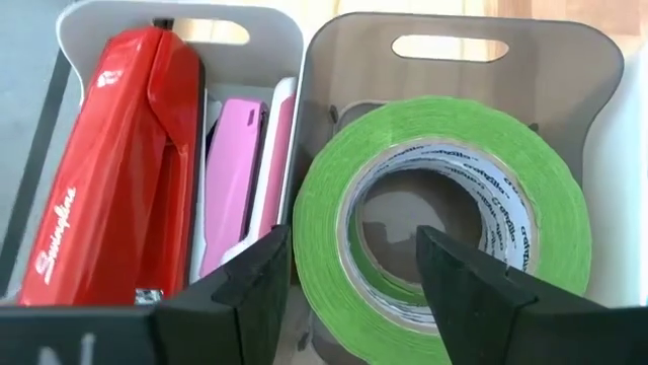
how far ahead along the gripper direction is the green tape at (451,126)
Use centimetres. Approx. 4 cm
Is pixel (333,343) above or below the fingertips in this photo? Below
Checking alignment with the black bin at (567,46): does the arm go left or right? Right
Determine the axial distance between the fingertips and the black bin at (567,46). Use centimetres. Approx. 7 cm
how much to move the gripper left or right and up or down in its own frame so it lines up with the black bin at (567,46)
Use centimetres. 10 cm right, 6 cm up
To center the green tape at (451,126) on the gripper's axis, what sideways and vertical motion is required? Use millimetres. 43 mm right, 31 mm up
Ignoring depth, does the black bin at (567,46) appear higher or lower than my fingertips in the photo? Higher
